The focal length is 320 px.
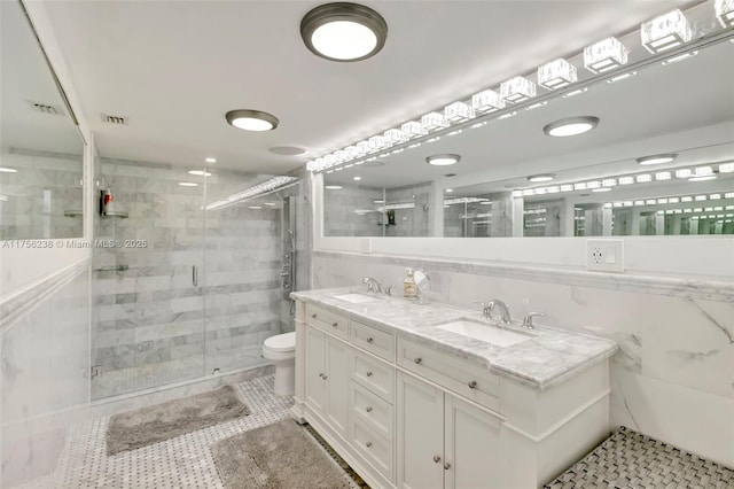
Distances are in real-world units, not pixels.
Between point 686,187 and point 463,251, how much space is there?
3.26 feet

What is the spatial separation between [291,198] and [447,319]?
254 cm

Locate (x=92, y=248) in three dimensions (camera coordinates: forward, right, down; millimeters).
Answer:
(2723, -2328, 34)

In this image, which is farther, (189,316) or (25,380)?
(189,316)

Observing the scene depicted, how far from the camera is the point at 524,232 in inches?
64.6

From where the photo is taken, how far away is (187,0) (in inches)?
42.1

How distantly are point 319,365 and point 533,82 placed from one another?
2.07 m

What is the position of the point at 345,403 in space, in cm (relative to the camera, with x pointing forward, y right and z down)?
(196, -13, 97)

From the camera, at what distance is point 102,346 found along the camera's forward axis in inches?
121

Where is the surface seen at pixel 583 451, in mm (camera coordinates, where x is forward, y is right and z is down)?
(1183, 796, 762)

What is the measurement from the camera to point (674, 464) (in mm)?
1062

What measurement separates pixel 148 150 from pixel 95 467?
242cm

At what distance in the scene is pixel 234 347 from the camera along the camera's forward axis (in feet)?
12.1

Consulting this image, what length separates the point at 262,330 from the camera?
3879 mm

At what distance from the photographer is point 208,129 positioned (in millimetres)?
2318

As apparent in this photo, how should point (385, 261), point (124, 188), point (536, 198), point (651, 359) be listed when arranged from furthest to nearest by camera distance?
point (124, 188) → point (385, 261) → point (536, 198) → point (651, 359)

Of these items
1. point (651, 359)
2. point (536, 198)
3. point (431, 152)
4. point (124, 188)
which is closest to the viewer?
point (651, 359)

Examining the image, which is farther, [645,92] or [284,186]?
[284,186]

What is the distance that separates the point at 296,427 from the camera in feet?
7.75

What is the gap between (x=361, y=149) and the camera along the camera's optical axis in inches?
99.9

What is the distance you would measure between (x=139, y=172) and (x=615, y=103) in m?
3.88

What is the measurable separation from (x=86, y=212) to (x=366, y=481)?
99.8 inches
